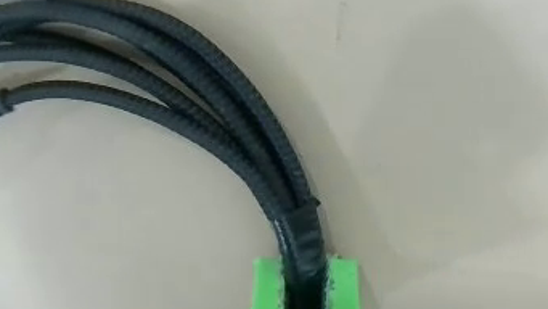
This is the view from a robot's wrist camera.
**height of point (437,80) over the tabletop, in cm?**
Its height is 0.0 cm.

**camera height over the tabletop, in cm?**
The camera is at 13.7 cm.

